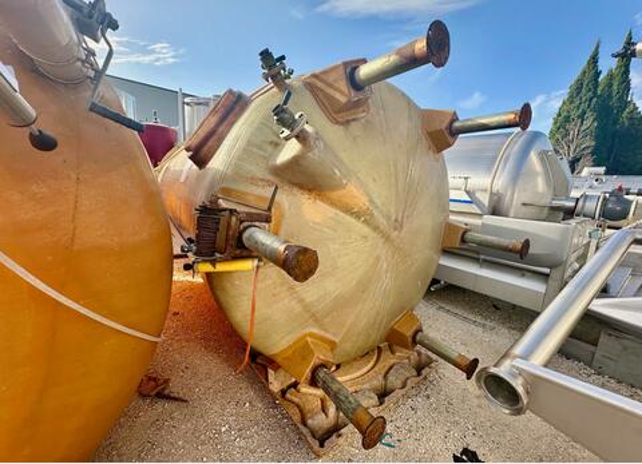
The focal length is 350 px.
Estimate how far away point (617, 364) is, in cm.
275.4
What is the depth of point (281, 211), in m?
1.914
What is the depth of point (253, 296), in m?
1.914
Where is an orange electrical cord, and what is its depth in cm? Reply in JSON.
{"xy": [252, 320], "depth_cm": 195.9}
